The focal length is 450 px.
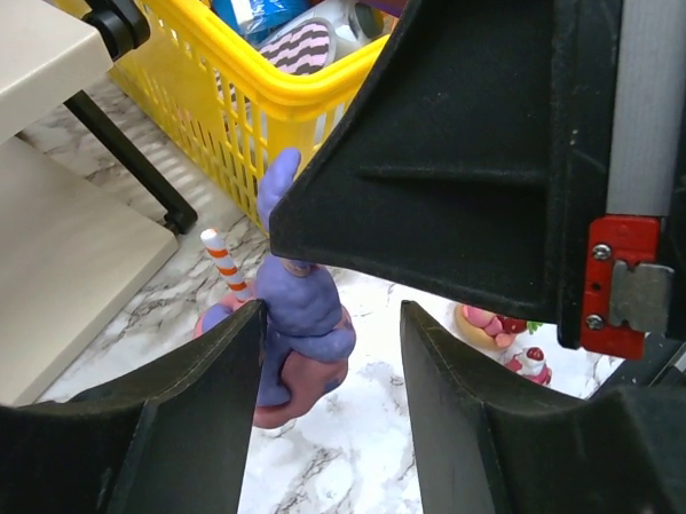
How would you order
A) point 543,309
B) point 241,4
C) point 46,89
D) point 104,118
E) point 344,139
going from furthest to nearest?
1. point 241,4
2. point 104,118
3. point 46,89
4. point 344,139
5. point 543,309

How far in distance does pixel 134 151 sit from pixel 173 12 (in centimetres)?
18.0

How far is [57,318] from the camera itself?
1.197ft

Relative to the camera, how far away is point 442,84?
0.285ft

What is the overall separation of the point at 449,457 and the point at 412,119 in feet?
0.212

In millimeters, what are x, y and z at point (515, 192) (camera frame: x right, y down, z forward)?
(32, -12, 82)

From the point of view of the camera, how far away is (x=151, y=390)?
79 millimetres

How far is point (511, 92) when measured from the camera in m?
0.079

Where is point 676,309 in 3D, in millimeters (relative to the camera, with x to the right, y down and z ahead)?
(41, 6, 54)

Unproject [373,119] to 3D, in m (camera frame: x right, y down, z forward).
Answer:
(0.007, -0.030, 0.099)

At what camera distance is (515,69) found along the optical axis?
7.7 cm

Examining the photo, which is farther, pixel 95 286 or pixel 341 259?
pixel 95 286

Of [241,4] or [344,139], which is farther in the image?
[241,4]

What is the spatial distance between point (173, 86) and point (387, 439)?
0.342 meters

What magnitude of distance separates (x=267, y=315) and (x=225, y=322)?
1.25 inches

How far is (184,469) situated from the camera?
3.06 inches

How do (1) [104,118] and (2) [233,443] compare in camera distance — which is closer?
(2) [233,443]

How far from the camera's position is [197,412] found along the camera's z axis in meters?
0.084

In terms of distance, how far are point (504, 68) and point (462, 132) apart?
13 mm

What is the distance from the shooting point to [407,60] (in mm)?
89

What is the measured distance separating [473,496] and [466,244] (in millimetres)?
46

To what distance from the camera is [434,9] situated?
0.267 feet

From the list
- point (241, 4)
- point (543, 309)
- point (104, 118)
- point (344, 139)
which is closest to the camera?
point (543, 309)
